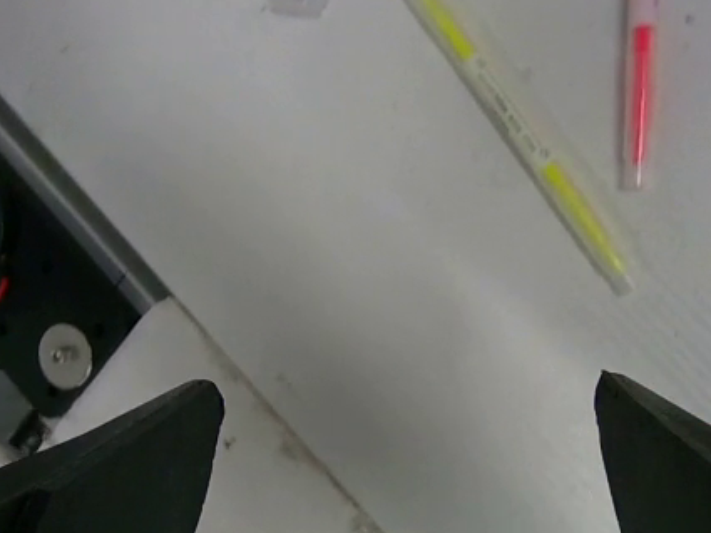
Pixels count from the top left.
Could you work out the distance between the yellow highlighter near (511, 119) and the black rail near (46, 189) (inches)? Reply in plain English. distance from the yellow highlighter near (511, 119) to the black rail near (46, 189) is roughly 8.6 in
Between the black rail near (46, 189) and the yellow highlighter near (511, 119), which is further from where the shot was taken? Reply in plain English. Measured from the camera, the farther of the yellow highlighter near (511, 119) and the black rail near (46, 189) is the black rail.
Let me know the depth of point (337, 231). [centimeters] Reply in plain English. From the viewpoint of this photo, point (337, 231) is 26.7 cm away.
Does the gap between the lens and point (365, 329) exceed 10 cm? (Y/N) Y
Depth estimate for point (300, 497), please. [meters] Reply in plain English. Measured from the camera, point (300, 497) is 0.273 m away.
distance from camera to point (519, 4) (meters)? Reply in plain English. Looking through the camera, point (519, 4) is about 0.238 m away.
